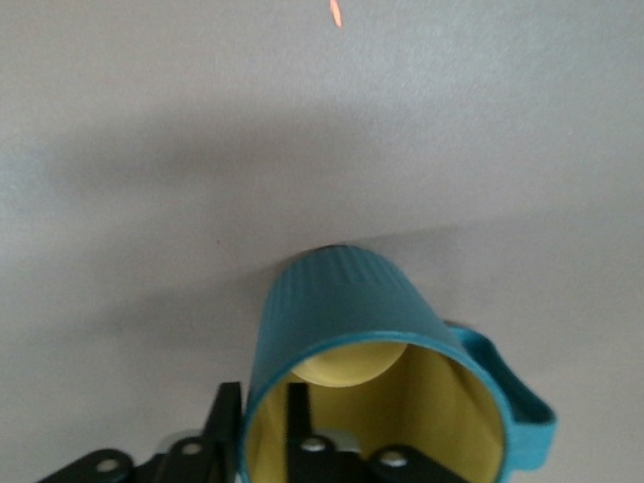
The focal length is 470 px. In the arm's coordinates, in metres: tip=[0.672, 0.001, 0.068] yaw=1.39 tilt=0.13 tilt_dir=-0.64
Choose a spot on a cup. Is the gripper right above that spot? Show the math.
Cup: at (348, 315)
Going straight down, the gripper lands at: (263, 409)
Gap right in the picture ≈ 0.028 m
Gap up in the picture ≈ 0.039 m
Picture right, in the arm's axes = (cos(yaw), sin(yaw)) = (cos(1.39), sin(1.39)) = (0.180, 0.984)
Picture up, in the arm's axes = (-sin(yaw), cos(yaw)) = (-0.984, 0.180)
Move = gap right × picture right + gap up × picture up = 0.028 × (0.180, 0.984) + 0.039 × (-0.984, 0.180) = (-0.033, 0.035) m
Target = tip + move = (0.672, 0.001) + (-0.033, 0.035) = (0.639, 0.036) m
Length of the move = √((-0.033)² + 0.035²) = 0.048 m
Lined up (within 0.02 m)? 0.048 ≥ 0.02, so no
